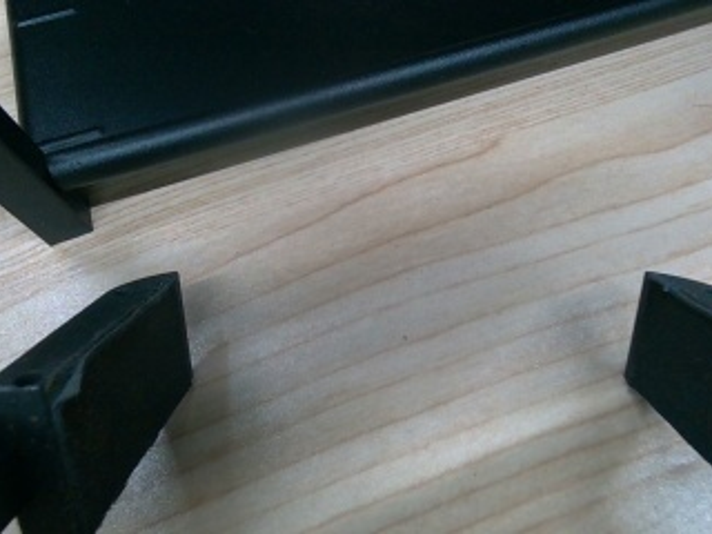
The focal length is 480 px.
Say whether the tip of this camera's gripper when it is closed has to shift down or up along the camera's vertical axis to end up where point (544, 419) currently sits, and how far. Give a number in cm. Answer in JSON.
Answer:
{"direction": "down", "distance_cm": 3.2}

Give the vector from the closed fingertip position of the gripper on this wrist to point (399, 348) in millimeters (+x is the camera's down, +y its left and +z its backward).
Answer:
(15, -1, -19)

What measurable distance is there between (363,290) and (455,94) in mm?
81

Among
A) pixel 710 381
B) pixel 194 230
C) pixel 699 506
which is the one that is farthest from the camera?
pixel 194 230

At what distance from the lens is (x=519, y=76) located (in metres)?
0.175

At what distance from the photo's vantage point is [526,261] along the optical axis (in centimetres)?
14.4

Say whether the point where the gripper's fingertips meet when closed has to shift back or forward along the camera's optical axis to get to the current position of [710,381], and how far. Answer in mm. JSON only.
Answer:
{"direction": "back", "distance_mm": 39}

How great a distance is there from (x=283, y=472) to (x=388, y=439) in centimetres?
2.7

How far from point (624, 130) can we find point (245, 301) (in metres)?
0.140

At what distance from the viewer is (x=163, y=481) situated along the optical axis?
11.8 centimetres

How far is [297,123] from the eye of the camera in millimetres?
148

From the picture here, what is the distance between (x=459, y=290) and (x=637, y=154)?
0.082 meters

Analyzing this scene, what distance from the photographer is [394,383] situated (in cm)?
12.8

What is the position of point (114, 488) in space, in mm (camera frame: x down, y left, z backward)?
(34, 38, -75)

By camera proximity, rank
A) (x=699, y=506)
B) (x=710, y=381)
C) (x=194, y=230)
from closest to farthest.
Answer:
(x=710, y=381)
(x=699, y=506)
(x=194, y=230)

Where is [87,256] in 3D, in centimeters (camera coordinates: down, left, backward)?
(-0.3, 8.2, -14.7)

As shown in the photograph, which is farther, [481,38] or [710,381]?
[481,38]

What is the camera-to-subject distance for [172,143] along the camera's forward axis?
142mm

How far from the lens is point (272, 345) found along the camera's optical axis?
13.3cm

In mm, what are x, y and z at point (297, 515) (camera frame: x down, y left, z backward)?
(59, 14, -114)

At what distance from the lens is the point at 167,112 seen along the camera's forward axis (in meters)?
0.152

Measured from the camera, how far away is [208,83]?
0.515 feet

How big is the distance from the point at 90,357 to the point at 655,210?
0.160 meters

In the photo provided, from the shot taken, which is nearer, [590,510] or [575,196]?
[590,510]

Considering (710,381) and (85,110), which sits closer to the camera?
(710,381)

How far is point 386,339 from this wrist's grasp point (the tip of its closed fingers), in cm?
2.4
